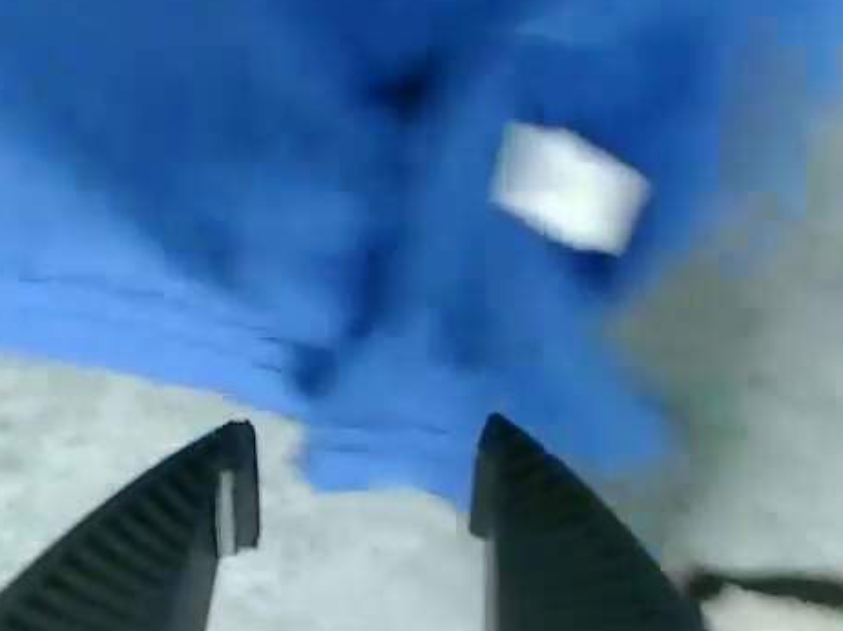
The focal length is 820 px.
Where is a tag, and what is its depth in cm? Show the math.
Position in the image: (566, 186)
Opposite edges: (546, 235), (586, 141)
Size in pixels = √((586 − 546)² + (235 − 141)²) = 102 px
Physical size ≈ 1.9 cm
Depth = focal length × physical size ÷ size in pixels = 820 × 1.9 ÷ 102 = 15.3 cm
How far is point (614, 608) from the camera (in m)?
0.090
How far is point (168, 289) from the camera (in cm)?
16.6
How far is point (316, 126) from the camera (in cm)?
15.7
